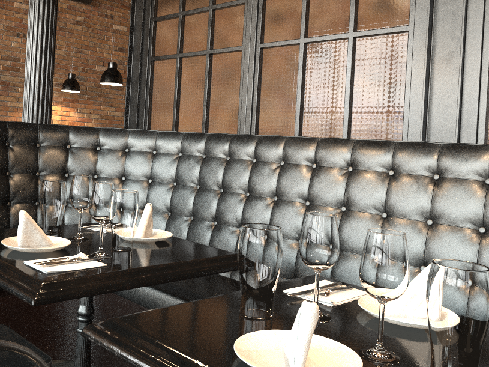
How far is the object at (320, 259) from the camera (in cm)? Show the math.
Edges: (318, 211), (318, 322)
Physical size ≈ 26.2 cm
Apparent size = 322 − 211 = 111 px
Focal length ≈ 530 px
Depth = focal length × physical size / apparent size = 530 × 26.2 / 111 = 125.1 cm
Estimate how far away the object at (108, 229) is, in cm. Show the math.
Edges: (83, 226), (135, 229)
Physical size ≈ 22.5 cm
Apparent size = √((135 − 83)² + (229 − 226)²) = 52 px
Depth = focal length × physical size / apparent size = 530 × 22.5 / 52 = 229.3 cm
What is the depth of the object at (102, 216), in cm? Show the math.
Edges: (103, 182), (95, 257)
Physical size ≈ 24.9 cm
Apparent size = √((103 − 95)² + (257 − 182)²) = 75 px
Depth = focal length × physical size / apparent size = 530 × 24.9 / 75 = 176.0 cm
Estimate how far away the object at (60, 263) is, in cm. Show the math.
Edges: (24, 261), (106, 265)
Physical size ≈ 25.3 cm
Apparent size = √((106 − 24)² + (265 − 261)²) = 82 px
Depth = focal length × physical size / apparent size = 530 × 25.3 / 82 = 163.5 cm
